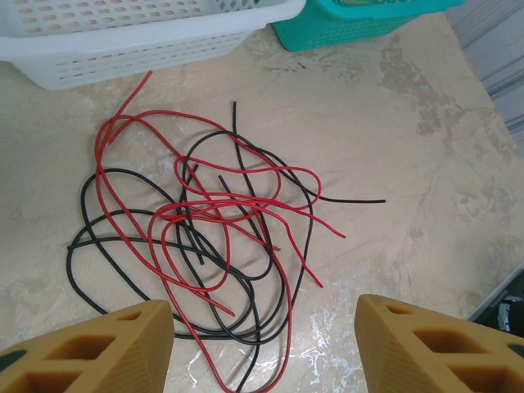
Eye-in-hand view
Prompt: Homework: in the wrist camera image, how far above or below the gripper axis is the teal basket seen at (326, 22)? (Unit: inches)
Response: up: 3.4 in

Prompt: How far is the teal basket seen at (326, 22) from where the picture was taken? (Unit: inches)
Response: 12.5 in

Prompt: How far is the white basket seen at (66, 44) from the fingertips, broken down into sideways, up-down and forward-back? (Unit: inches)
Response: left: 4.5 in, up: 2.7 in, forward: 5.3 in

